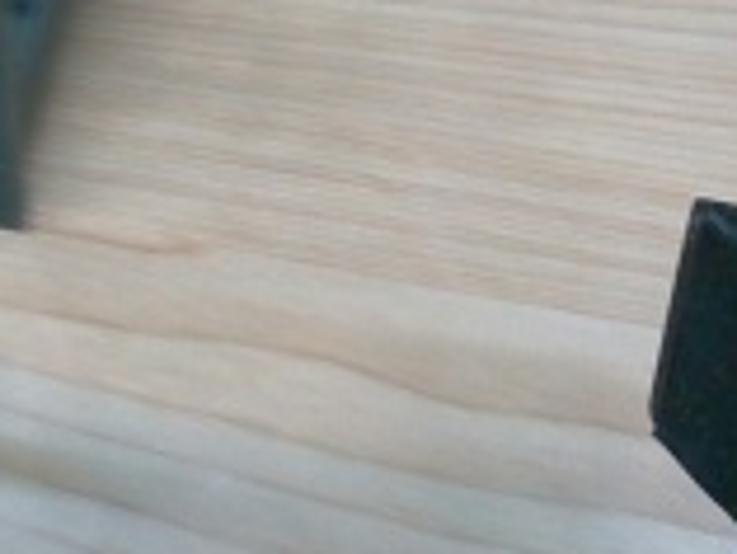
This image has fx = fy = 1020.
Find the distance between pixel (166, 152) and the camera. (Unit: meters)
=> About 0.167 m from the camera.
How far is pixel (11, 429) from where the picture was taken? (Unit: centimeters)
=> It's roughly 13.1 cm from the lens.
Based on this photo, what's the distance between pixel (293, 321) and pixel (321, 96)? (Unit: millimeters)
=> Close to 50 mm.
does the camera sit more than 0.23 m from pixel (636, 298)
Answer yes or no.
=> no
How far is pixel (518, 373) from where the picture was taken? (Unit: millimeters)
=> About 150 mm.
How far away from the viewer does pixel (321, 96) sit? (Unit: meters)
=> Close to 0.181 m.
